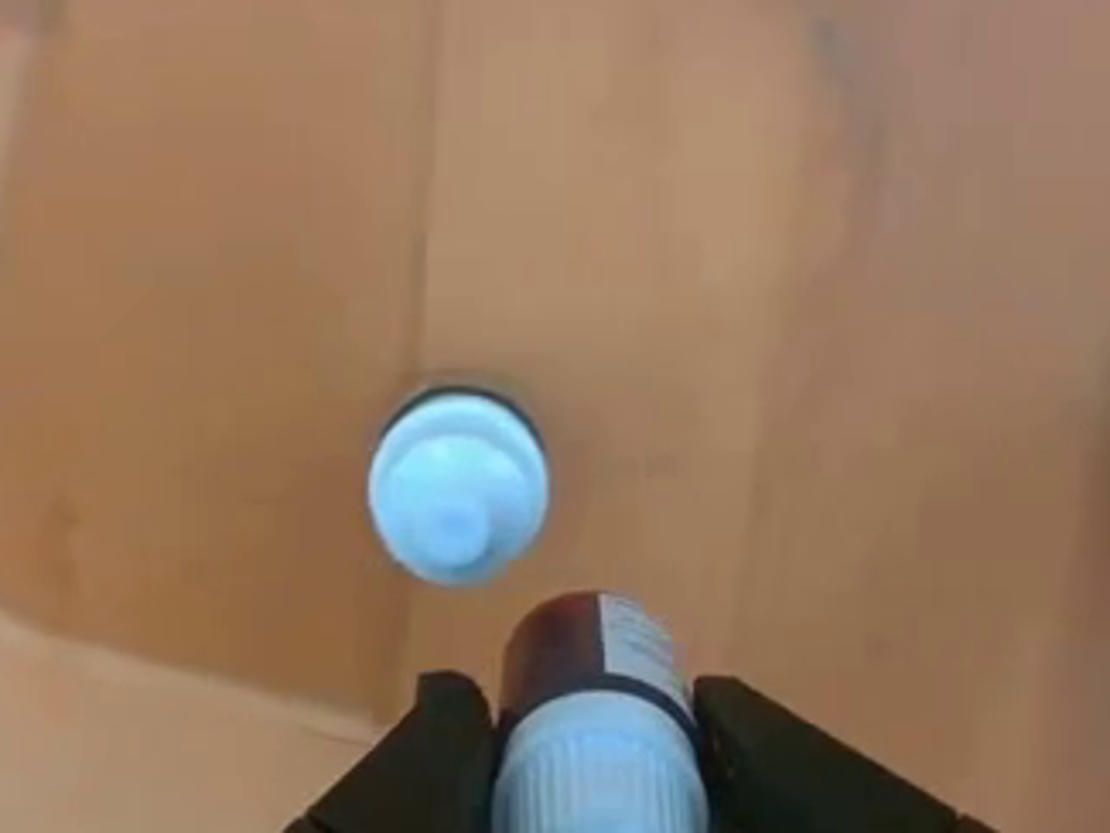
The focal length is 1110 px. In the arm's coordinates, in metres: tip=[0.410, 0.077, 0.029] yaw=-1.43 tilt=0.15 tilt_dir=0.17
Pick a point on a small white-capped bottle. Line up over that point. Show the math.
Small white-capped bottle: pixel (592, 800)
Going straight down, the gripper lands at: (591, 712)
Error right in the picture ≈ -0.002 m
Error up in the picture ≈ 0.002 m
Picture right, in the arm's axes = (cos(yaw), sin(yaw)) = (cos(-1.43), sin(-1.43)) = (0.140, -0.990)
Picture up, in the arm's axes = (-sin(yaw), cos(yaw)) = (0.990, 0.140)
Move = error right · picture right + error up · picture up = -0.002 · (0.140, -0.990) + 0.002 · (0.990, 0.140) = (0.002, 0.002) m
Target = tip + move = (0.410, 0.077) + (0.002, 0.002) = (0.412, 0.079) m
Distance to move = √(0.002² + 0.002²) = 0.003 m
Lined up before moving (within 0.02 m)? 0.003 < 0.02, so yes
